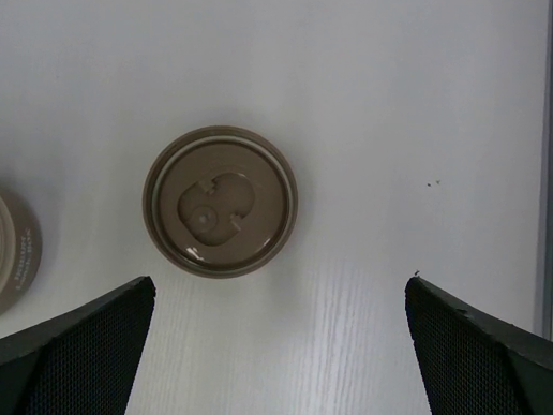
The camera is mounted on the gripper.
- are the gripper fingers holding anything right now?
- No, the space between the fingers is empty.
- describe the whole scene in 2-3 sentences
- A round brown plastic piece that looks like a lid lies on a pale, whitish surface, with another round brown item partly cut off at the left edge. Two dark textured gripper fingers come in from the bottom corners with nothing between them. A few small dark specks are on the surface toward the right.
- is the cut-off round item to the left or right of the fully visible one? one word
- Left
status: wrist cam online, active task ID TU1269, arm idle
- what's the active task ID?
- The active task ID is TU1269.
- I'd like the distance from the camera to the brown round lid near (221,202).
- 329 millimeters
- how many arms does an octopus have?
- Eight arms
